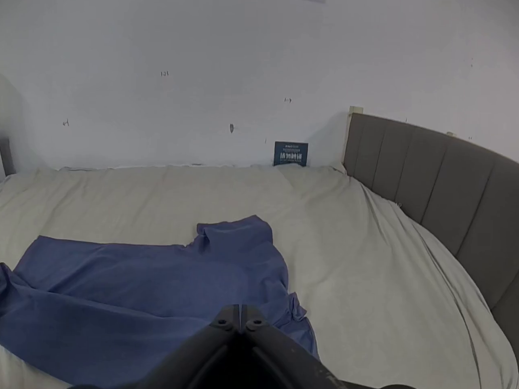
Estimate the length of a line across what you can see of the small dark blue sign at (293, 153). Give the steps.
True span ≈ 17.4 cm
Edge pixels: (274, 153), (307, 154)
Span in the image = √((307 - 274)² + (154 - 153)²) = 33 px
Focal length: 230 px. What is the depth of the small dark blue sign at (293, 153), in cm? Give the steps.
Distance = focal length · true span / span in the image = 230 · 17.4 / 33 = 121.3 cm
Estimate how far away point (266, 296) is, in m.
0.362
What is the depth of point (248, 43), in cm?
89.9
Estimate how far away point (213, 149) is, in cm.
112.2
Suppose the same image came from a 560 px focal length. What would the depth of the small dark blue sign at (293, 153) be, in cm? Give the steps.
Distance = focal length · true span / span in the image = 560 · 17.4 / 33 = 295.3 cm
